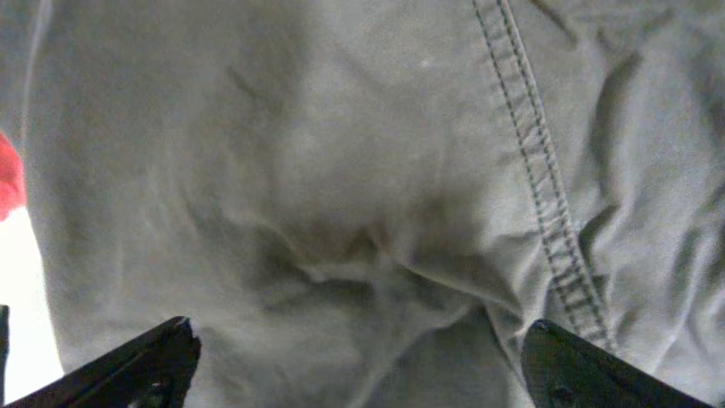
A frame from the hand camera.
distance between the spot at (493, 224) and the spot at (298, 59) (millimetres): 92
depth of the spot at (663, 355) (millimetres): 125
the spot at (316, 102) distance from viewpoint (millimetres): 135
depth at the spot at (505, 118) (millimetres): 129
depth reading for the spot at (634, 167) (millimetres): 126
Euclidean distance the spot at (497, 85) to the spot at (505, 118) (millimetres): 12
camera-to-spot at (298, 59) distance (millimetres): 135
